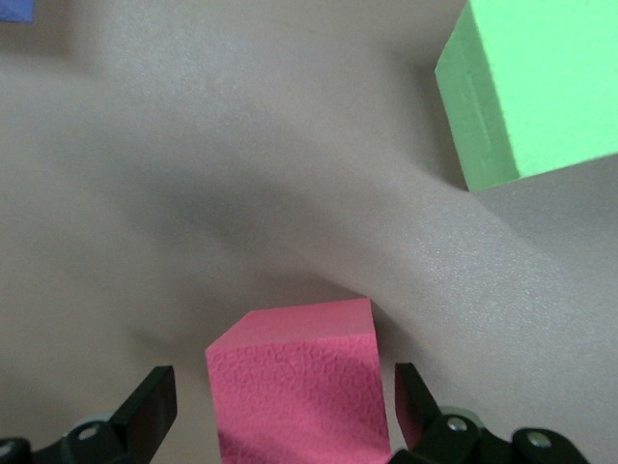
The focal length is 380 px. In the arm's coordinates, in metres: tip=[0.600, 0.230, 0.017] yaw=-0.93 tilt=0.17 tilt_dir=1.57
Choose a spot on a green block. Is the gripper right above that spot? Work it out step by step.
Green block: at (536, 92)
Where the gripper would land: (286, 369)
Gap right in the picture ≈ 0.087 m
Gap up in the picture ≈ 0.102 m
Picture right, in the arm's axes = (cos(yaw), sin(yaw)) = (cos(-0.93), sin(-0.93)) = (0.598, -0.802)
Picture up, in the arm's axes = (-sin(yaw), cos(yaw)) = (0.802, 0.598)
Move = gap right × picture right + gap up × picture up = 0.087 × (0.598, -0.802) + 0.102 × (0.802, 0.598) = (0.134, -0.009) m
Goal = tip + move = (0.600, 0.230) + (0.134, -0.009) = (0.734, 0.221) m
Distance to move = √(0.134² + (-0.009)²) = 0.134 m
Lined up (within 0.02 m)? 0.134 ≥ 0.02, so no
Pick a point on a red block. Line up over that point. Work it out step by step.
Red block: at (300, 388)
Where the gripper would land: (286, 369)
Gap right in the picture ≈ 0.012 m
Gap up in the picture ≈ 0.008 m, after correcting for the viewing angle (in raw pixels, the point is below the landing spot)
Picture right, in the arm's axes = (cos(yaw), sin(yaw)) = (cos(-0.93), sin(-0.93)) = (0.598, -0.802)
Picture up, in the arm's axes = (-sin(yaw), cos(yaw)) = (0.802, 0.598)
Move = gap right × picture right + gap up × picture up = 0.012 × (0.598, -0.802) + 0.008 × (0.802, 0.598) = (0.014, -0.005) m
Goal = tip + move = (0.600, 0.230) + (0.014, -0.005) = (0.614, 0.225) m
Distance to move = √(0.014² + (-0.005)²) = 0.015 m
Lined up before the move (within 0.02 m)? 0.015 < 0.02, so yes
